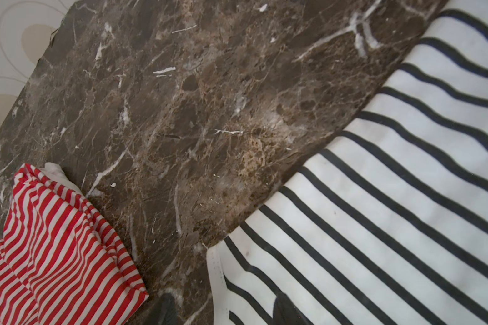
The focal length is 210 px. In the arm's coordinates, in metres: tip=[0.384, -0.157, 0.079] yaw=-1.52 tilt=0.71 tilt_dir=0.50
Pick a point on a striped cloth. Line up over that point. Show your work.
Striped cloth: at (387, 238)
Where the gripper would land: (254, 273)
Offset right in the image ≈ 0.086 m
Offset up in the image ≈ 0.026 m
Image right, in the arm's axes = (cos(yaw), sin(yaw)) = (cos(-1.52), sin(-1.52)) = (0.051, -0.999)
Image up, in the arm's axes = (-sin(yaw), cos(yaw)) = (0.999, 0.051)
Move = offset right * image right + offset up * image up = 0.086 * (0.051, -0.999) + 0.026 * (0.999, 0.051) = (0.030, -0.085) m
Target = tip + move = (0.384, -0.157) + (0.030, -0.085) = (0.414, -0.242) m
Distance to move = sqrt(0.030^2 + (-0.085)^2) = 0.090 m
Lined up before moving (within 0.02 m)? 0.090 >= 0.02, so no
